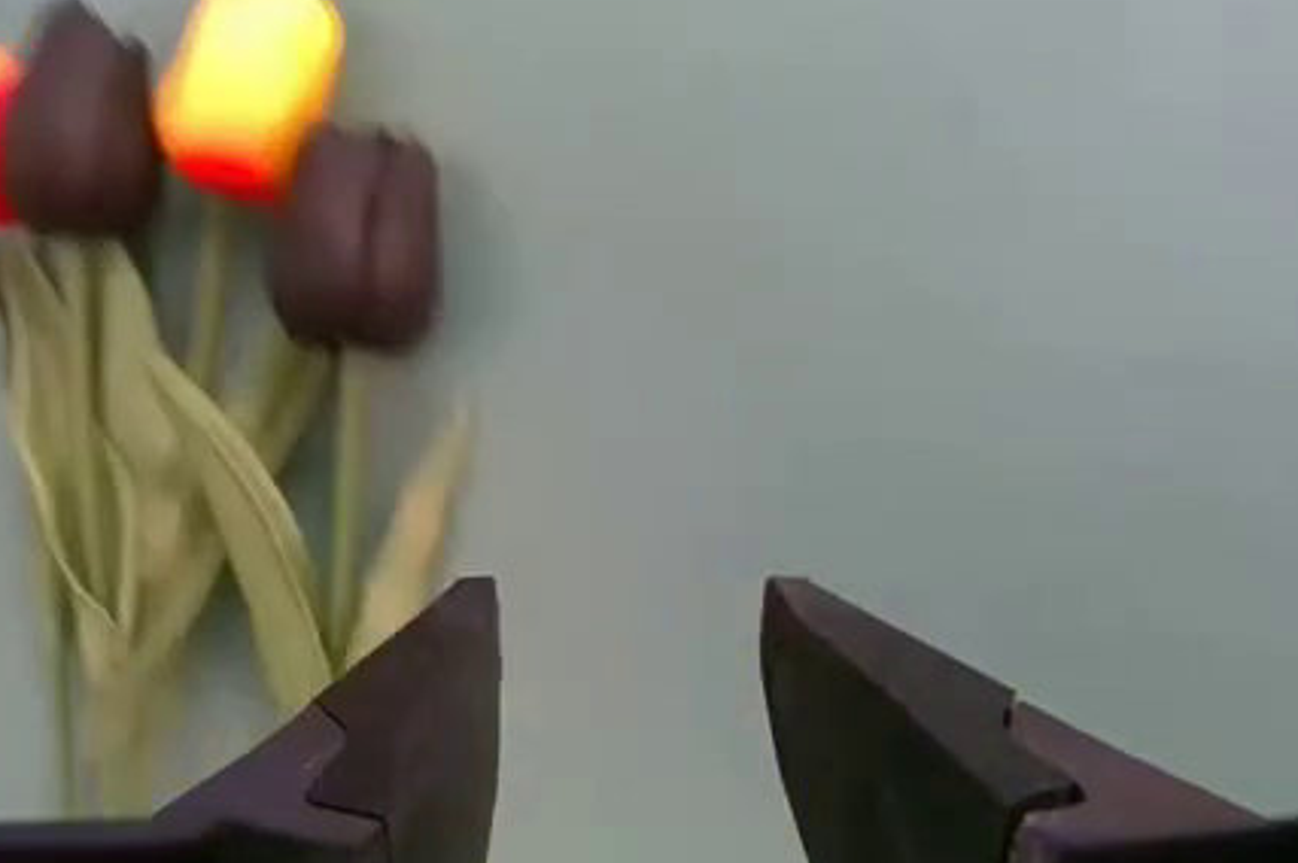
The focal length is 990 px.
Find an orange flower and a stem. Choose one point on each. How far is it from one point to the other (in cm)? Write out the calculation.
Orange flower: pixel (253, 71), depth ≈ 18.9 cm
Stem: pixel (348, 439), depth ≈ 20.7 cm
Offset in the image plane ≈ 7.2 cm
Depth offset = 20.7 − 18.9 = 1.8 cm
Straight-line distance = √(offset in the image plane² + depth offset²) = √(7.2² + 1.8²) = 7.4 cm
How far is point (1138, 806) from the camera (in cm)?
6.1
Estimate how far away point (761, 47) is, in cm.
18.3
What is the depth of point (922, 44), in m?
0.174
